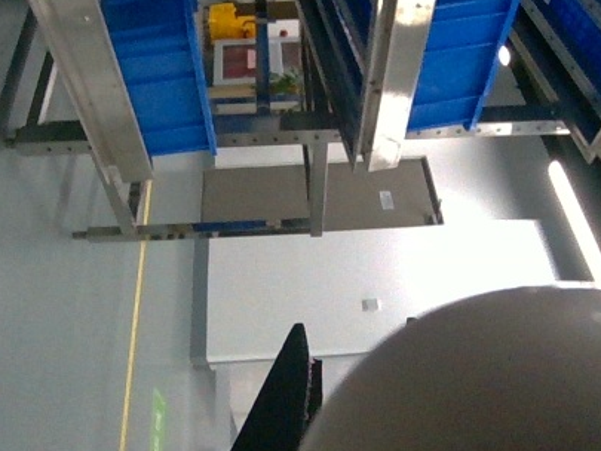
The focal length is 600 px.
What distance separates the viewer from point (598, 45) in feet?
4.80

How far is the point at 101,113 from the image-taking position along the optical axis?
3.812 ft

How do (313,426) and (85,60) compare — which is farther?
(85,60)

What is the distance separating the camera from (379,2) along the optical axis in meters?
1.02

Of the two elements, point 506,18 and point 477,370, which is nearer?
point 477,370

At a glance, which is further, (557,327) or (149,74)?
(149,74)

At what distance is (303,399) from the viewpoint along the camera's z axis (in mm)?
100

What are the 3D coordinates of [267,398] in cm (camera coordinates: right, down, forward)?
(-0.5, 2.9, 10.0)

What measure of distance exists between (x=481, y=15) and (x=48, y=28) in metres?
0.77

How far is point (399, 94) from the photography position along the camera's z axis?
119.3cm

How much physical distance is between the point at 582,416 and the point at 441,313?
0.02m

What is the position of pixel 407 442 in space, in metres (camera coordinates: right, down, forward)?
(0.013, 0.026, 0.071)

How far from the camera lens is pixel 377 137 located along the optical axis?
1.30 m

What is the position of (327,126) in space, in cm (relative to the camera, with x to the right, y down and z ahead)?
(6.6, -24.2, 146.6)

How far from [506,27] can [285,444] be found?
3.871 feet

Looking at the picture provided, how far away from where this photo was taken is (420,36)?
42.21 inches

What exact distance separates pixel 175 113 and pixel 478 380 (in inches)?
48.19

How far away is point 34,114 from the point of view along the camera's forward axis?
57.69 inches

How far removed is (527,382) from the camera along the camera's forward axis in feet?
0.24

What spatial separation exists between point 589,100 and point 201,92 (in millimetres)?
975
